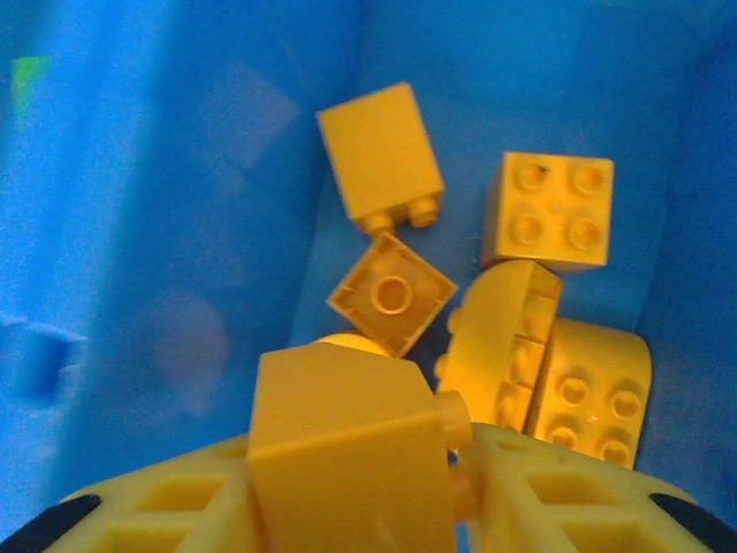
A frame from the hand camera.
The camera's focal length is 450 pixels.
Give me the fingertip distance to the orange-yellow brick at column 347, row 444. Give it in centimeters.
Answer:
About 3.0 cm straight-line.
